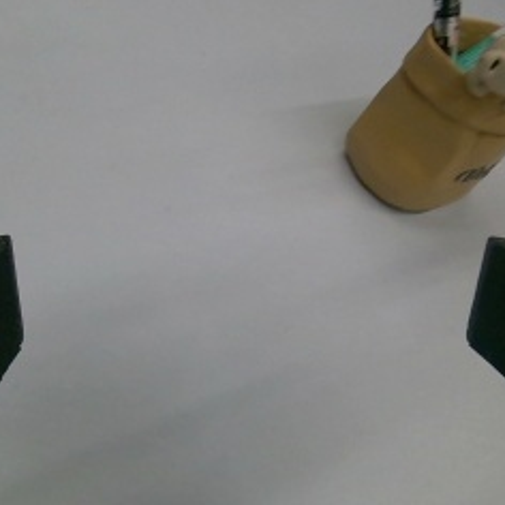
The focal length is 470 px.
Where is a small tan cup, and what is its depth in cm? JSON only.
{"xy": [433, 135], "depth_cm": 22.3}
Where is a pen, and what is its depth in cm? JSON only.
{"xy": [446, 11], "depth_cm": 22.2}
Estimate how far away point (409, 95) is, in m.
0.226
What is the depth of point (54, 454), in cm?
15.2
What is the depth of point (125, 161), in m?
0.235
